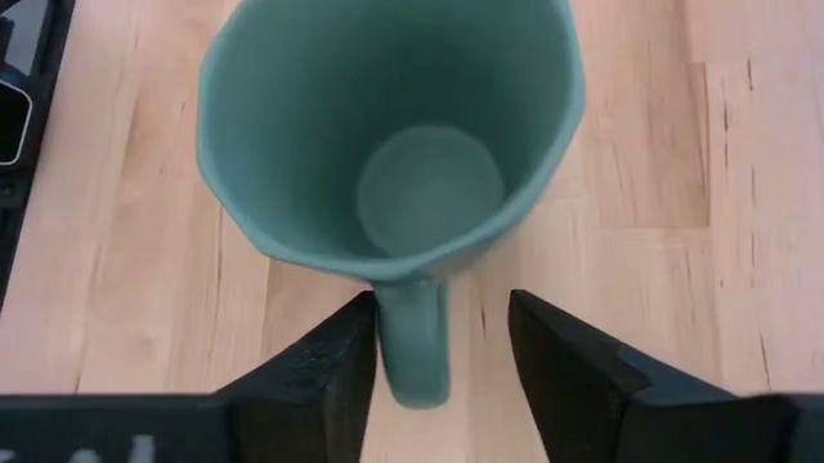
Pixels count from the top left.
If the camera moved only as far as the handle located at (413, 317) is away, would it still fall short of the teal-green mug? yes
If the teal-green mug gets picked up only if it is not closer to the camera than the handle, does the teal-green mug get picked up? yes
